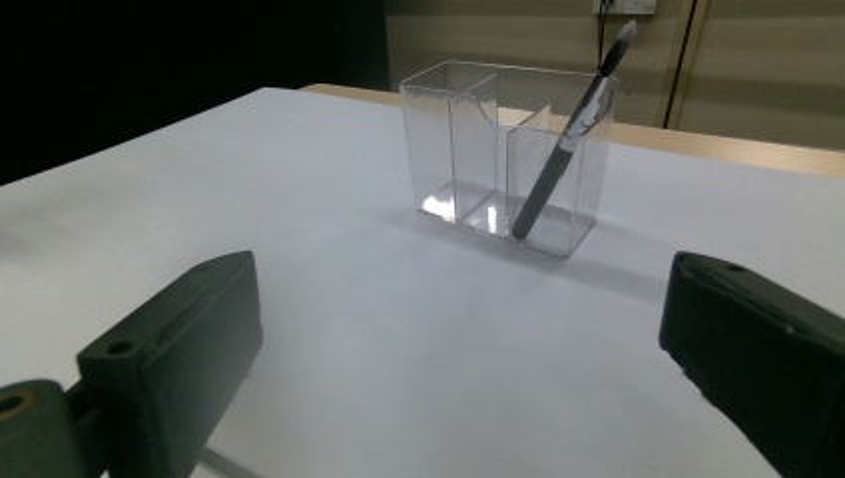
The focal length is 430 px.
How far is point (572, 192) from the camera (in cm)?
24.9
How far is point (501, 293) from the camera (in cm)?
26.1
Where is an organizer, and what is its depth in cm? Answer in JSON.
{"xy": [505, 128], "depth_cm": 25.2}
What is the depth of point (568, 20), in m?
1.360
